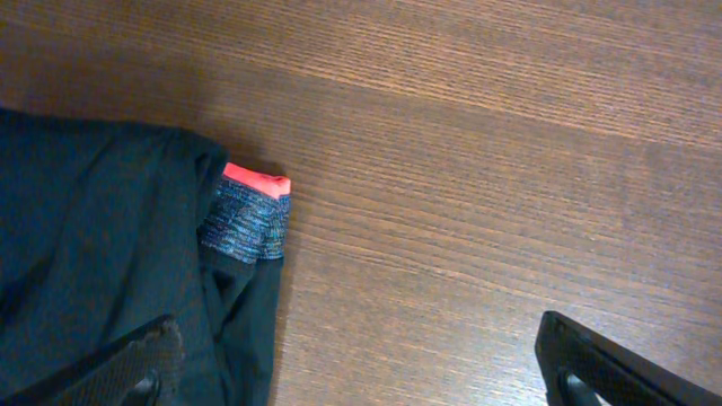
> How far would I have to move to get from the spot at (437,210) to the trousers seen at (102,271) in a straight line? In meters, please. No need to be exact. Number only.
0.19
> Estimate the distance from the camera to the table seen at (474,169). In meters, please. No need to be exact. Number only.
0.22
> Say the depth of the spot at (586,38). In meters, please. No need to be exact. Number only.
0.22
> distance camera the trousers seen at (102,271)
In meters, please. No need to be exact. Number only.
0.19
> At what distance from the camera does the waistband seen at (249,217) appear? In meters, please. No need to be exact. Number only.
0.20
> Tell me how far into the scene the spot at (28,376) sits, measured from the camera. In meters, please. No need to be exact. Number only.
0.19
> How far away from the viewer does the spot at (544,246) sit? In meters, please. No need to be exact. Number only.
0.22
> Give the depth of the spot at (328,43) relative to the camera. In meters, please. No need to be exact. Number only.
0.23
